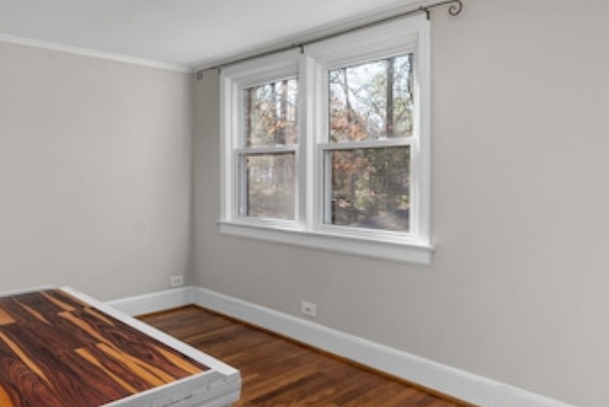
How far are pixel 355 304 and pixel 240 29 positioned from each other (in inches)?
78.9

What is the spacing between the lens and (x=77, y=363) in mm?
1397

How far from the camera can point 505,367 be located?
2595mm

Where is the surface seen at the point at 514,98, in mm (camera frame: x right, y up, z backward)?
(1043, 529, -2527)

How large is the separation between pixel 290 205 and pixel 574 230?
2002mm

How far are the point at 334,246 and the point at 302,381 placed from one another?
2.95 feet

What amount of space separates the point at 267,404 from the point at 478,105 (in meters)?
1.96

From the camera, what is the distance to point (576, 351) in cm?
237

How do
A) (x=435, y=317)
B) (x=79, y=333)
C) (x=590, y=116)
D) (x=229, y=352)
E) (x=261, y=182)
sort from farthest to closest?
1. (x=261, y=182)
2. (x=229, y=352)
3. (x=435, y=317)
4. (x=590, y=116)
5. (x=79, y=333)

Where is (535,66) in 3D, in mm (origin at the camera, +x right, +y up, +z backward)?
(1115, 669, -2455)

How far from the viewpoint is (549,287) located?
8.02 ft

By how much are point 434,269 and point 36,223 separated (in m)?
2.86

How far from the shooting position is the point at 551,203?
243cm

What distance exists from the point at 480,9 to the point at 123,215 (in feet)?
10.1

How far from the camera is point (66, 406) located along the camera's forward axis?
1.16 m

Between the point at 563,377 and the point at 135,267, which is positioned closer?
the point at 563,377

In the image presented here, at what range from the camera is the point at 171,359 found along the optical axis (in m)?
1.46

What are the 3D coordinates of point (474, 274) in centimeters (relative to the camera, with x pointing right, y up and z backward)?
(90, -38, -269)

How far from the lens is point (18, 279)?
349 centimetres

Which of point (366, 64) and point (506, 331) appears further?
point (366, 64)

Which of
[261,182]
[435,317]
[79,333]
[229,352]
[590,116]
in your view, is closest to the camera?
[79,333]

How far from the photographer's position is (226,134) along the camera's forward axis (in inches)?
165

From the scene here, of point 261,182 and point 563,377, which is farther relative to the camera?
point 261,182
